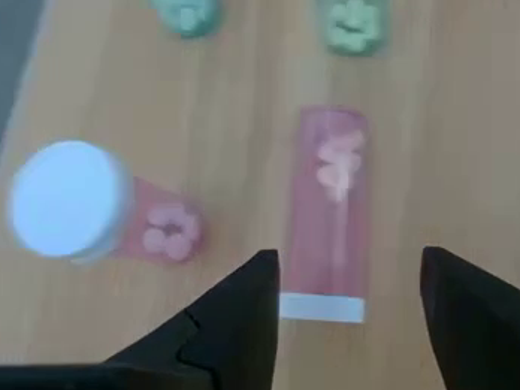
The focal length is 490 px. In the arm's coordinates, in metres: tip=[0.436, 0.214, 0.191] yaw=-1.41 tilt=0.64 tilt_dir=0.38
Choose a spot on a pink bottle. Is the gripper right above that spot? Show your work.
Pink bottle: pixel (88, 212)
Where the gripper would land: (361, 285)
Offset right in the image ≈ -0.054 m
Offset up in the image ≈ 0.012 m
Image right, in the arm's axes = (cos(yaw), sin(yaw)) = (cos(-1.41), sin(-1.41)) = (0.160, -0.987)
Image up, in the arm's axes = (-sin(yaw), cos(yaw)) = (0.987, 0.160)
Move = offset right · image right + offset up · image up = -0.054 · (0.160, -0.987) + 0.012 · (0.987, 0.160) = (0.003, 0.055) m
Goal = tip + move = (0.436, 0.214) + (0.003, 0.055) = (0.439, 0.269) m
Distance to move = √(0.003² + 0.055²) = 0.055 m
Lined up (within 0.02 m)? 0.055 ≥ 0.02, so no
